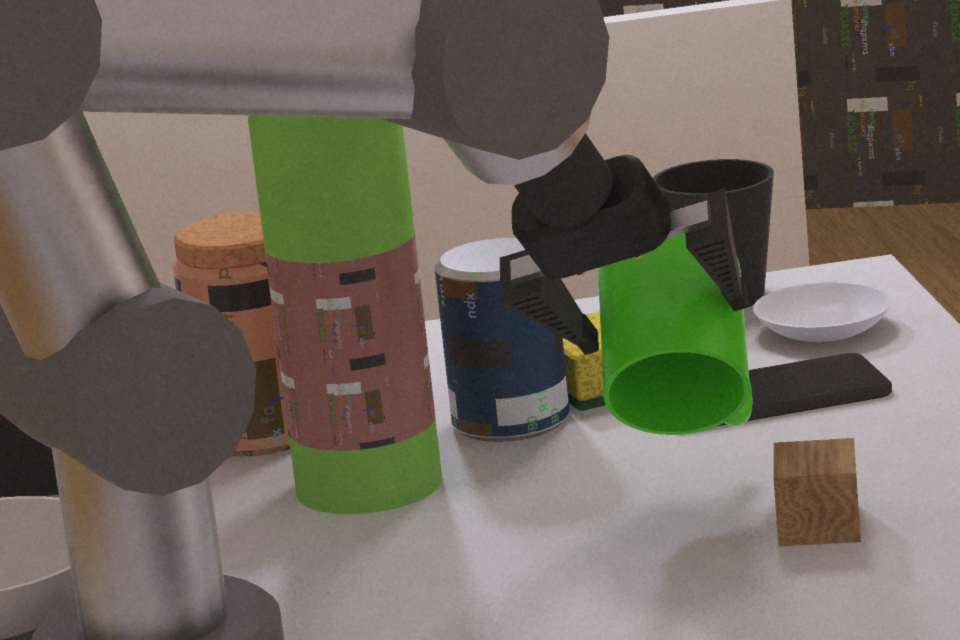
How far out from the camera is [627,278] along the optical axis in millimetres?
1704

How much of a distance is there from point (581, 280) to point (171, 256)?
12.89 inches

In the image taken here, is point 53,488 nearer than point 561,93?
No

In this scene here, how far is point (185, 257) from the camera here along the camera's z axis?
1.847 metres

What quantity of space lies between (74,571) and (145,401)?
121 millimetres

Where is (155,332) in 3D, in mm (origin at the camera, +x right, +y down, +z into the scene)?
(-157, 6, 1467)

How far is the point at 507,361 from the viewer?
72.27 inches

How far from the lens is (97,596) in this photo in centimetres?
152.8

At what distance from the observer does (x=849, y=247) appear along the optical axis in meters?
4.674

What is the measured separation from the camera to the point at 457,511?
1758mm

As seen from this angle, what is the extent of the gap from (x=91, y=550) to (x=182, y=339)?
12.5 centimetres

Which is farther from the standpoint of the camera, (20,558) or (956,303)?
(956,303)

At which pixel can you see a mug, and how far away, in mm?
[671, 320], 1674 mm

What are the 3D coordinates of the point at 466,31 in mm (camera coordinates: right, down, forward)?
(-7, -139, 1459)

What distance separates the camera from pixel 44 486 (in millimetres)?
1845

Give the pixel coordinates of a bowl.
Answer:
(822, 310)

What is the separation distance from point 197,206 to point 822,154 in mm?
2616

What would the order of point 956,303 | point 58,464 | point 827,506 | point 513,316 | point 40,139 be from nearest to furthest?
1. point 40,139
2. point 58,464
3. point 827,506
4. point 513,316
5. point 956,303

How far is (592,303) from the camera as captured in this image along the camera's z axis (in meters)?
2.091
